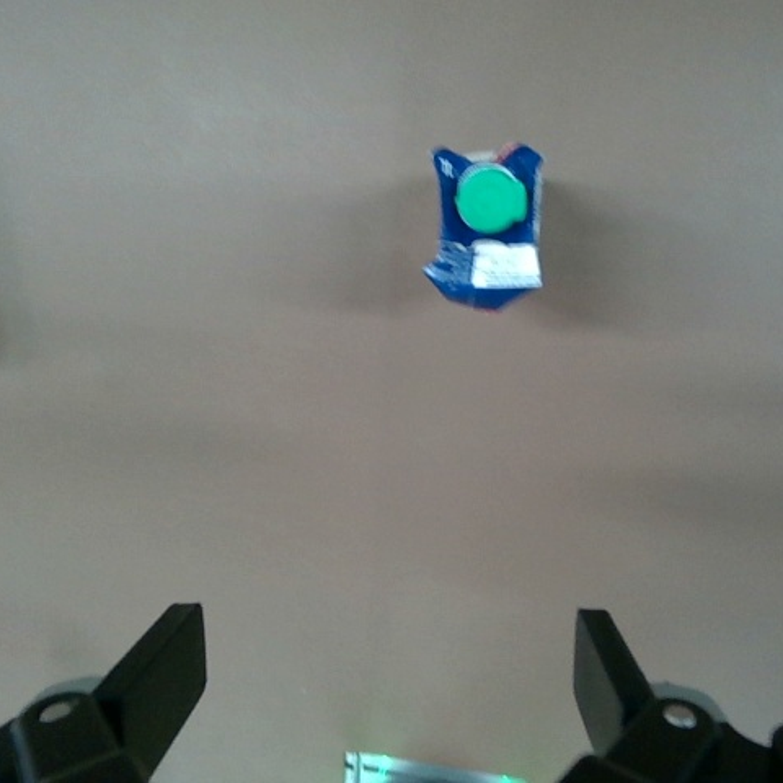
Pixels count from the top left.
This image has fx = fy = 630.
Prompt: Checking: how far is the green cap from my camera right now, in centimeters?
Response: Approximately 32.0 centimetres

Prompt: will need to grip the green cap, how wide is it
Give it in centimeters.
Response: Approximately 3.5 centimetres

